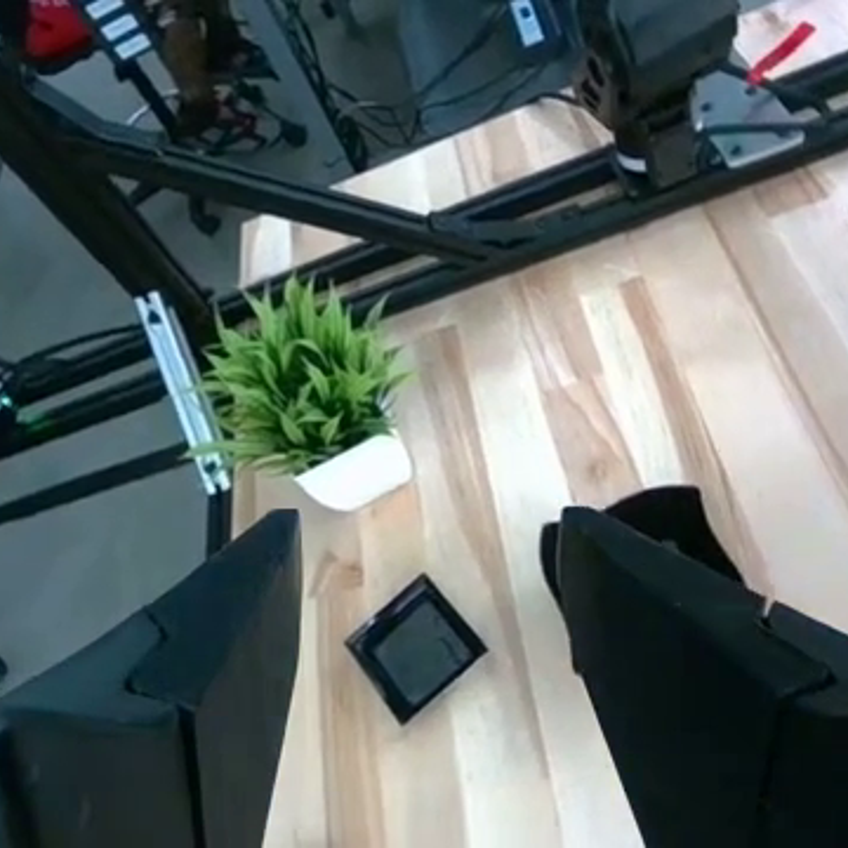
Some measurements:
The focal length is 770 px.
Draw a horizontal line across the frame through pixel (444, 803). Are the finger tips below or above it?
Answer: above
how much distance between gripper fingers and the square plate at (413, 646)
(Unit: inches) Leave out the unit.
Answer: 13.4
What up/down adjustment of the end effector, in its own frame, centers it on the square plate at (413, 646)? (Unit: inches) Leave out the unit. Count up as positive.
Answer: -8.5
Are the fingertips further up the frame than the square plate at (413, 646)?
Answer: yes
